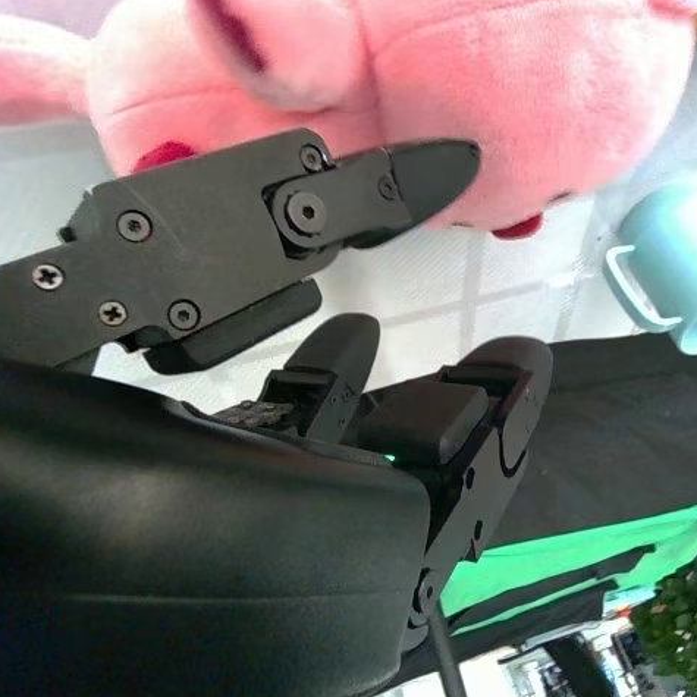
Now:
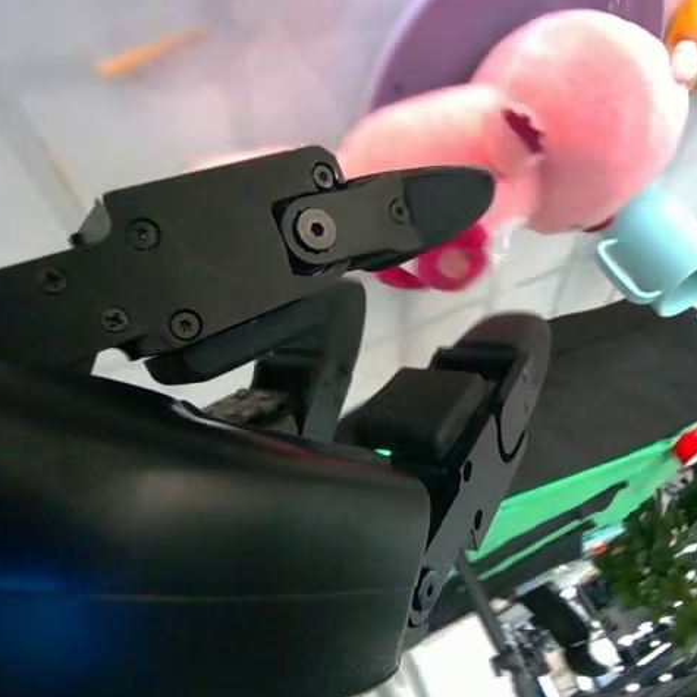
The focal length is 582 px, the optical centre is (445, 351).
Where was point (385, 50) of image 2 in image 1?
out of view
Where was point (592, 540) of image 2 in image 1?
[615, 601]
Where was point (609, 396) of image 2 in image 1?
[642, 445]
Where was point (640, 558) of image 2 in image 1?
[681, 621]
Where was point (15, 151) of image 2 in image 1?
out of view
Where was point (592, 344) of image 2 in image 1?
[630, 382]
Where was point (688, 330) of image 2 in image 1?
out of view
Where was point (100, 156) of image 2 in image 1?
out of view
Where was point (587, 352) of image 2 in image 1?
[623, 391]
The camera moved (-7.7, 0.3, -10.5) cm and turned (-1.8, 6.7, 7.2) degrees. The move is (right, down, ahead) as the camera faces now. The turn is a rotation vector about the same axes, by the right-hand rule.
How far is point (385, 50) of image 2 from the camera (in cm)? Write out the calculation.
In image 1: out of view, so can't triangulate
Estimated depth ≈ 28.1 cm
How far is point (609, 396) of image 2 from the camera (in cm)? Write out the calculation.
In image 1: (642, 445)
Lens distortion: small
With the camera's turn undone = (642, 445) rotated by (1.8, -6.7, -7.2) degrees = (577, 403)
Shift in x = 577 - 609 = -32 px
Pixels from centre = 577 - 445 = 132 px
Depth = (focal length · move right - pixels from centre · move ahead) / shift = (582 · (-7.7) - 132 · (-10.5)) / (-32) = (-4481.4 - (-1386)) / (-32) = -3095.4 / (-32) = 96.7 cm
